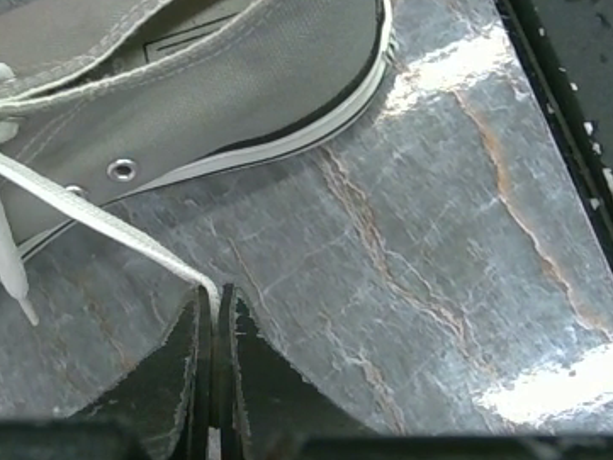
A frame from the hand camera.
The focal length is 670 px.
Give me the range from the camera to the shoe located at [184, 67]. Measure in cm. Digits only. 16.3
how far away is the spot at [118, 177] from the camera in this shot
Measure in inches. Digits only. 7.0
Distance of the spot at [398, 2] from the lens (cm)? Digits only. 21.1
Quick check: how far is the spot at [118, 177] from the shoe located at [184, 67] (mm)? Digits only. 37
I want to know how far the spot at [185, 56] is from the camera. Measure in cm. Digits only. 16.0
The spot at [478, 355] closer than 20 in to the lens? Yes.
